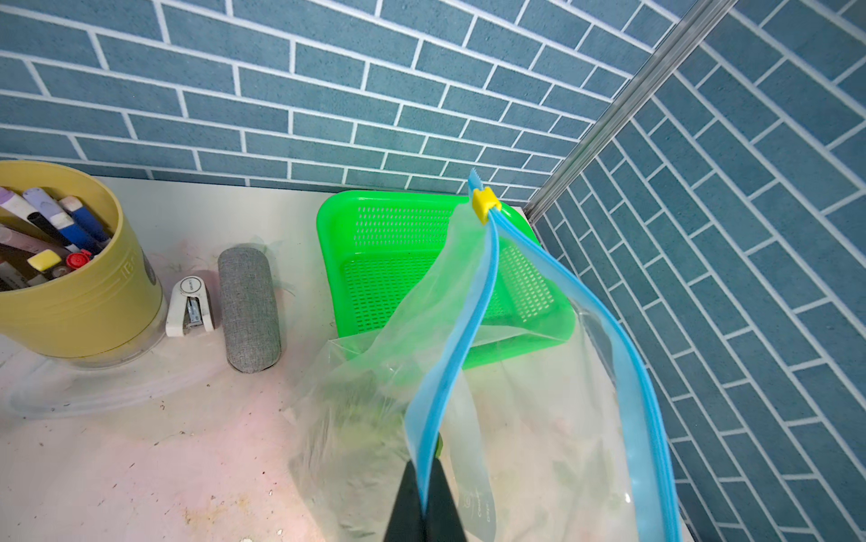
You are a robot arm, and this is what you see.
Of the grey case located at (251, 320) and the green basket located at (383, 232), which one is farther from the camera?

green basket

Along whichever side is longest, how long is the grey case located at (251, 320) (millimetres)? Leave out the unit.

158

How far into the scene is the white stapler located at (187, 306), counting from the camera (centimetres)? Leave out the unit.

36

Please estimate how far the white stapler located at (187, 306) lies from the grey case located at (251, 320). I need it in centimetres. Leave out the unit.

7

